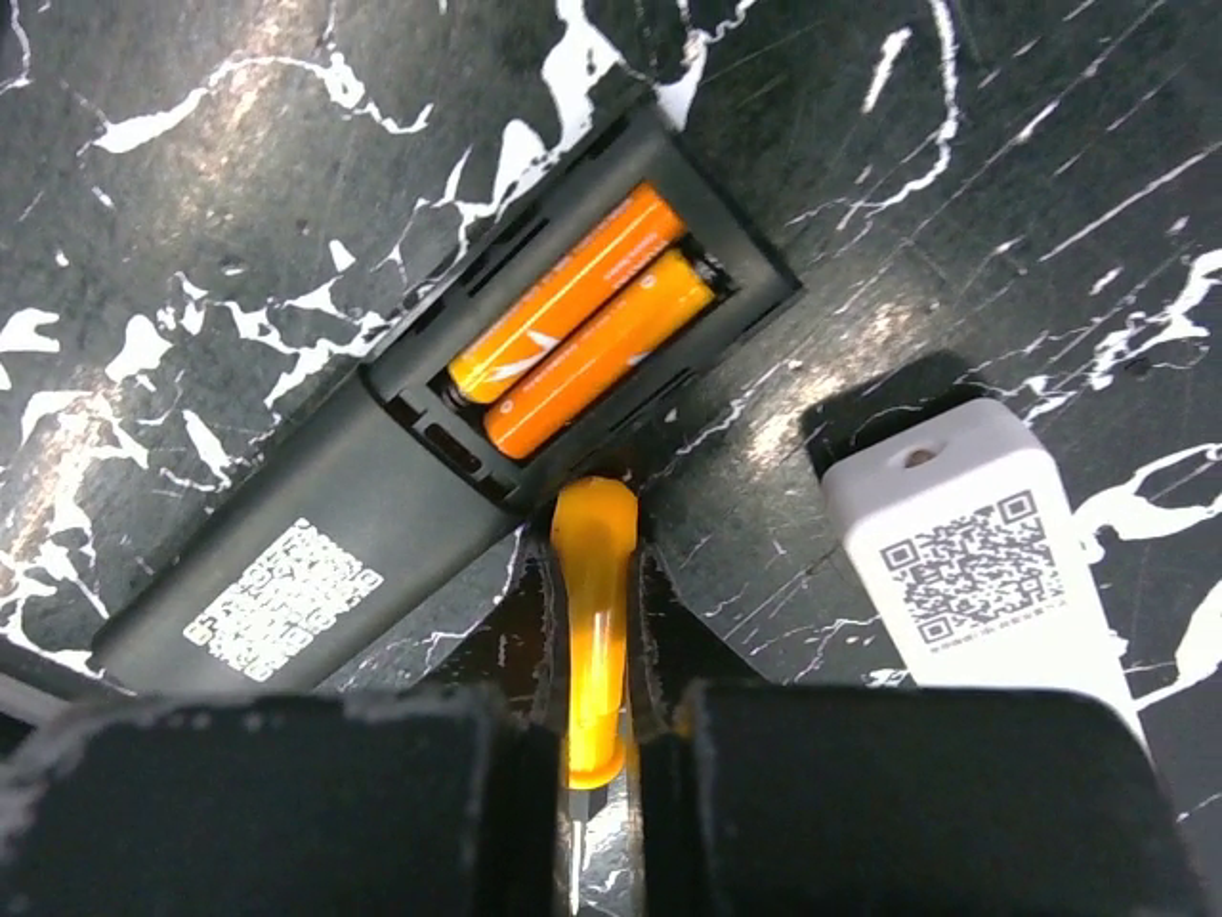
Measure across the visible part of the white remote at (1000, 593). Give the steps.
Real span ≈ 3.4 cm
Endpoints: (894, 638), (1085, 558)
Span in the image = √((1085 - 894)² + (638 - 558)²) = 207 px
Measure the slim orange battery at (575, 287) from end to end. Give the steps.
Real span ≈ 4.3 cm
Endpoints: (460, 395), (665, 204)
Span in the image = √((665 - 460)² + (395 - 204)²) = 280 px
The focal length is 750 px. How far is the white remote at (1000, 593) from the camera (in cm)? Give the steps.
Depth = focal length · real span / span in the image = 750 · 3.4 / 207 = 12.3 cm
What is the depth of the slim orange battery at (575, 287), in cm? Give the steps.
Depth = focal length · real span / span in the image = 750 · 4.3 / 280 = 11.5 cm
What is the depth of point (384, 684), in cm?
17.3
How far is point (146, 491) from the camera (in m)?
0.145
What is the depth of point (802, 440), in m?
0.138
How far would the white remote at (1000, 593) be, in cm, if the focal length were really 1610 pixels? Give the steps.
Depth = focal length · real span / span in the image = 1610 · 3.4 / 207 = 26.4 cm
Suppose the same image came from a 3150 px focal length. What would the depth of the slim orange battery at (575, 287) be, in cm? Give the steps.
Depth = focal length · real span / span in the image = 3150 · 4.3 / 280 = 48.4 cm
